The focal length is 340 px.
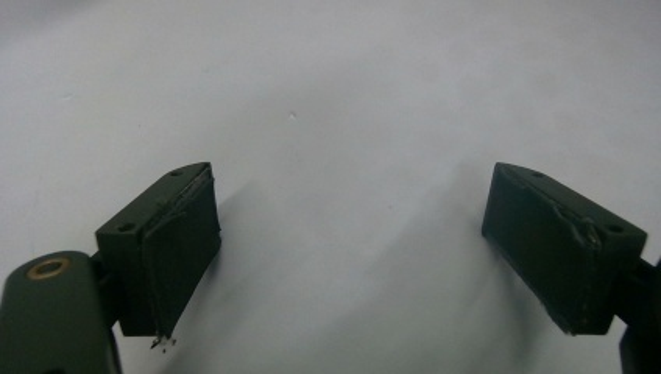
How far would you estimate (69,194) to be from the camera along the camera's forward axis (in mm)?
106

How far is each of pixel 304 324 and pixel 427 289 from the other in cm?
3.6

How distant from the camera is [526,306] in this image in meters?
0.09

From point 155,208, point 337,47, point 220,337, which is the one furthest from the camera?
point 337,47

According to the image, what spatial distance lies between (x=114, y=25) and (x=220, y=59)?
1.99 inches

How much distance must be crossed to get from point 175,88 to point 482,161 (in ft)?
0.37

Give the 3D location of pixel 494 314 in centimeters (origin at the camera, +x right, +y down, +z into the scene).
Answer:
(4.6, 3.5, 9.2)

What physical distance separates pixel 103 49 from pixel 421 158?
0.13m

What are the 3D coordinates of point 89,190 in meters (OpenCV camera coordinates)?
(-0.076, 0.001, 0.107)

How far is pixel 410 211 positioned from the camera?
0.345 ft

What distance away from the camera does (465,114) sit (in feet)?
0.40

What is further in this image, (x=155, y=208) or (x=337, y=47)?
(x=337, y=47)

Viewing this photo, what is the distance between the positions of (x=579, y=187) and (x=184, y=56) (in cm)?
14.9

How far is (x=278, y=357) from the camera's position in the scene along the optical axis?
8.8 cm

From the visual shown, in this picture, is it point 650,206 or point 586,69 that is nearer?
point 650,206

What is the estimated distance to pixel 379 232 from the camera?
0.10 metres

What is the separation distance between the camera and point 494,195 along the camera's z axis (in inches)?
3.46

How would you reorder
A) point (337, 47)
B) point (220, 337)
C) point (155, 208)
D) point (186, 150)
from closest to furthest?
point (155, 208), point (220, 337), point (186, 150), point (337, 47)

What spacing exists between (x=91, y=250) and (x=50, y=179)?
0.03 metres

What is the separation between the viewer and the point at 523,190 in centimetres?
7.8

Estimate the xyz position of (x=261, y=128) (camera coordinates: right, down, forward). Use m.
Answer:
(-0.024, -0.020, 0.118)

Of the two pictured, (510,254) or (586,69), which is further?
(586,69)

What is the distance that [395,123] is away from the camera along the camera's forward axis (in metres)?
0.12
